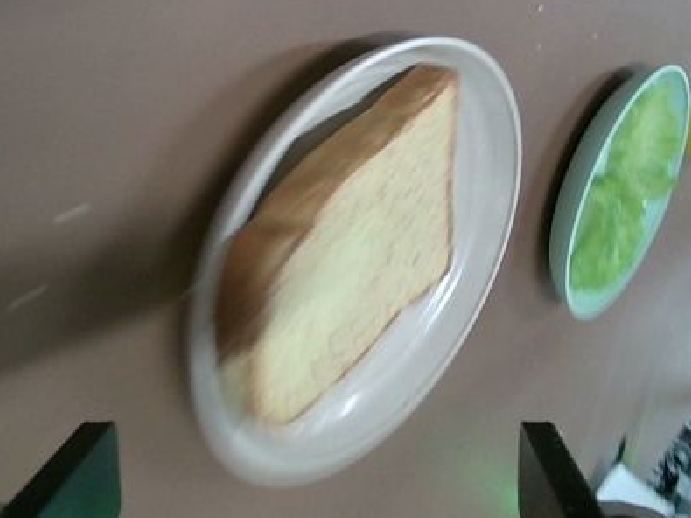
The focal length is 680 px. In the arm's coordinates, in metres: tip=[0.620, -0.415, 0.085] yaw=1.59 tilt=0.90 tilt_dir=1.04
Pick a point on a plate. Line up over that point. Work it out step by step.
Plate: at (371, 399)
Where the gripper would land: (114, 273)
Gap right in the image ≈ 0.104 m
Gap up in the image ≈ -0.129 m
Image right, in the arm's axes = (cos(yaw), sin(yaw)) = (cos(1.59), sin(1.59)) = (-0.019, 1.000)
Image up, in the arm's axes = (-sin(yaw), cos(yaw)) = (-1.000, -0.019)
Move = gap right · image right + gap up · image up = 0.104 · (-0.019, 1.000) + (-0.129) · (-1.000, -0.019) = (0.127, 0.106) m
Target = tip + move = (0.620, -0.415) + (0.127, 0.106) = (0.747, -0.309) m
Distance to move = √(0.127² + 0.106²) = 0.165 m
Already lined up (within 0.02 m)? 0.165 ≥ 0.02, so no
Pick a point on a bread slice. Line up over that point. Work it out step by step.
Bread slice: at (345, 245)
Where the gripper would land: (114, 273)
Gap right in the image ≈ 0.071 m
Gap up in the image ≈ -0.009 m, after correcting for the viewing angle (in raw pixels, the point is above the landing spot)
Image right, in the arm's axes = (cos(yaw), sin(yaw)) = (cos(1.59), sin(1.59)) = (-0.019, 1.000)
Image up, in the arm's axes = (-sin(yaw), cos(yaw)) = (-1.000, -0.019)
Move = gap right · image right + gap up · image up = 0.071 · (-0.019, 1.000) + (-0.009) · (-1.000, -0.019) = (0.008, 0.071) m
Target = tip + move = (0.620, -0.415) + (0.008, 0.071) = (0.628, -0.344) m
Distance to move = √(0.008² + 0.071²) = 0.071 m
Already lined up (within 0.02 m)? 0.071 ≥ 0.02, so no
